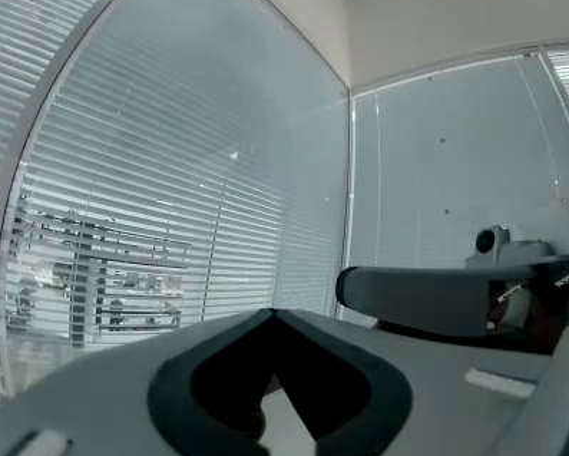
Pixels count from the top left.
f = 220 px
Which sits further from the lens, the spot at (161,284) or the spot at (330,141)?
the spot at (330,141)
Tell me the distance between the camera and the spot at (245,115).
about 593 mm
Which has the larger depth value, the spot at (165,184) or the spot at (275,230)?
the spot at (275,230)
